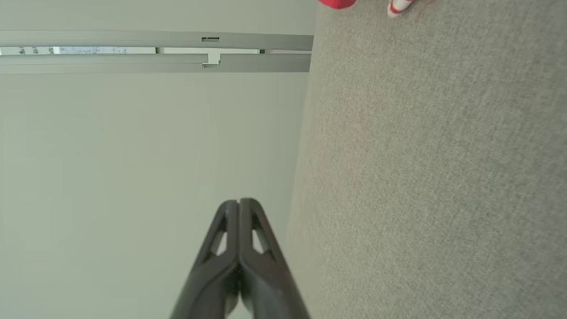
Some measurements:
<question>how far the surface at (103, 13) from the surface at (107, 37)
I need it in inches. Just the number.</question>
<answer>1.7</answer>
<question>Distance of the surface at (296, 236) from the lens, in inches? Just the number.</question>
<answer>18.7</answer>
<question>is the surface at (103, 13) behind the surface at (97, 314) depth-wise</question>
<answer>nope</answer>
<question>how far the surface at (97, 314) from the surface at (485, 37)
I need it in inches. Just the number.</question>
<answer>46.6</answer>
